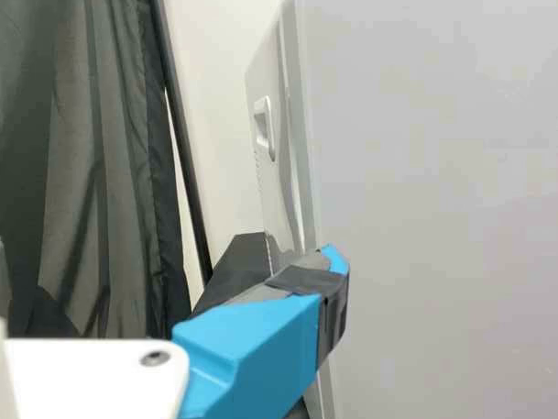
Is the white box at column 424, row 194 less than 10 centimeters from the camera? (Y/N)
N
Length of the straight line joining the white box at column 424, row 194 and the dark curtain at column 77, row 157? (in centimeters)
88.7 centimeters
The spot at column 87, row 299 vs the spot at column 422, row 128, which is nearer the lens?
The spot at column 422, row 128
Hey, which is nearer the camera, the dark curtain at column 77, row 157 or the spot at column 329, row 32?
The spot at column 329, row 32
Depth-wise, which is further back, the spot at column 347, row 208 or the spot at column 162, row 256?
The spot at column 162, row 256
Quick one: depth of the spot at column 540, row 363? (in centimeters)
24.4 centimeters
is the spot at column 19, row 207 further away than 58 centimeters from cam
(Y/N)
Y
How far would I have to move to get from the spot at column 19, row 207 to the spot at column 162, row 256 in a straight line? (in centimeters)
54.0 centimeters
